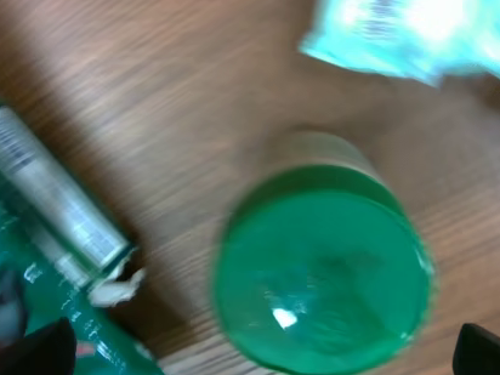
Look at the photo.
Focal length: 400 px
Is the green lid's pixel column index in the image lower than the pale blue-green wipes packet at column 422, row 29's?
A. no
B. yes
B
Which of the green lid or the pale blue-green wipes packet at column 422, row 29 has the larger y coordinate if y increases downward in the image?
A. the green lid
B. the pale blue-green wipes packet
A
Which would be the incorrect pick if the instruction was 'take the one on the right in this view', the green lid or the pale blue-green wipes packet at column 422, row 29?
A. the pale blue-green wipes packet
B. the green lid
B
